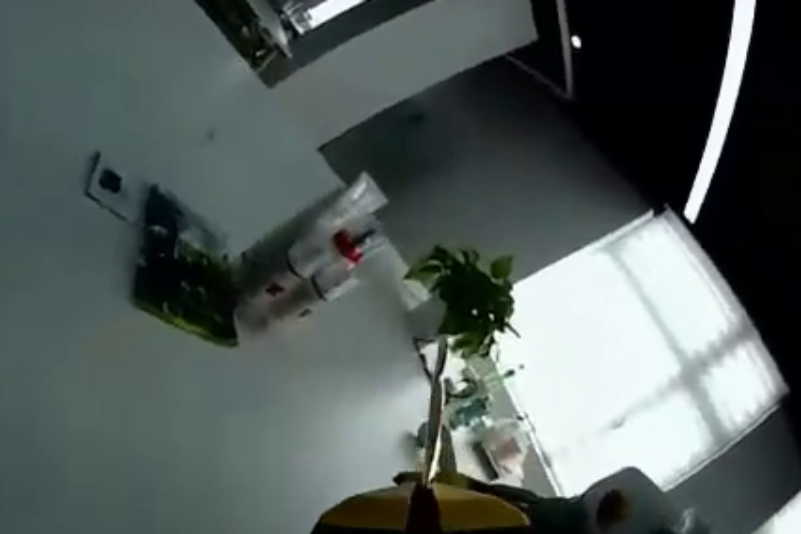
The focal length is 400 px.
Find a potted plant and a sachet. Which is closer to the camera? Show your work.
Potted plant: at (467, 298), depth ≈ 121.7 cm
Sachet: at (502, 450), depth ≈ 137.5 cm
Compare the depths: 121.7 < 137.5
Closer to the camera: potted plant
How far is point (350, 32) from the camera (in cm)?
227.2
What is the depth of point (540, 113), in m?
3.127
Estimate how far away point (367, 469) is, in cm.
46.5
